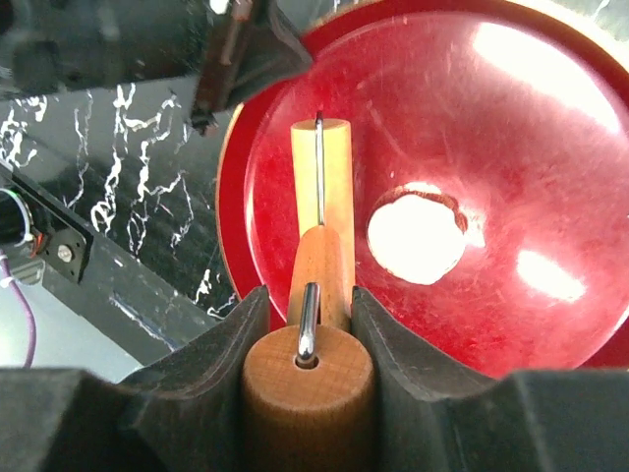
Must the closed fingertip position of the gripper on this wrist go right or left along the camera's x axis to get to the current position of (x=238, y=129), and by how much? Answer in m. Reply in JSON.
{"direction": "left", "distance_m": 0.048}

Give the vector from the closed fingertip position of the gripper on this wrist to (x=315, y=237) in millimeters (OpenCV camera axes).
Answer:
(8, -18, 33)

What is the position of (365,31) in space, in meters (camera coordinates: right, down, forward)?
(0.033, -0.131, 0.275)

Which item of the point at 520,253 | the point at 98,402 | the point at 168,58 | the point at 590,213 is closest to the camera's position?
the point at 98,402

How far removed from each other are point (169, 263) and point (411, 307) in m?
0.234

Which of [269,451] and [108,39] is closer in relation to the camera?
[269,451]

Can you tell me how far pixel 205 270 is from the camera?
397 millimetres

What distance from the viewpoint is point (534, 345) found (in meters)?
0.291

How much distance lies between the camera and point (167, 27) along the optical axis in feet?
0.591

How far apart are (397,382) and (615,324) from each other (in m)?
0.269

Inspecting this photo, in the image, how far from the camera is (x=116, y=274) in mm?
450

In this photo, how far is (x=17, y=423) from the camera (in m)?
0.031

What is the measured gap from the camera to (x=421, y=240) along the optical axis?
29.8 centimetres

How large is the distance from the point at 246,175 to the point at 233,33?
15.7 centimetres

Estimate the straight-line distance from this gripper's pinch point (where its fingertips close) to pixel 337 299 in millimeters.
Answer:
16

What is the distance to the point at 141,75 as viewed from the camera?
0.193 metres

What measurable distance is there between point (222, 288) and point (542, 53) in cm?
30.4

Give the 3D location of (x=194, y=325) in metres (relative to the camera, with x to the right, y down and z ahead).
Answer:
(-0.120, 0.090, 0.426)

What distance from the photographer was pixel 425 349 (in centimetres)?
8.9

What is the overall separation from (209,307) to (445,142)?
10.32 inches

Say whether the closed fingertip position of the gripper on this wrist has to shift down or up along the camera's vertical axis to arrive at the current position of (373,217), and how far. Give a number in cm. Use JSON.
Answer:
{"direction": "up", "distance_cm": 3.2}

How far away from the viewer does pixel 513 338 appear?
0.295m

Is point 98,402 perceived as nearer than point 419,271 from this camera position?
Yes

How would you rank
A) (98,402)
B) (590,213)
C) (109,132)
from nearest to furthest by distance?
(98,402)
(590,213)
(109,132)

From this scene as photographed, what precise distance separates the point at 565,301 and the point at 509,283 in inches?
1.39

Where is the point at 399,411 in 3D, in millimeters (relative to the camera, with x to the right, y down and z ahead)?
(13, 26, 62)
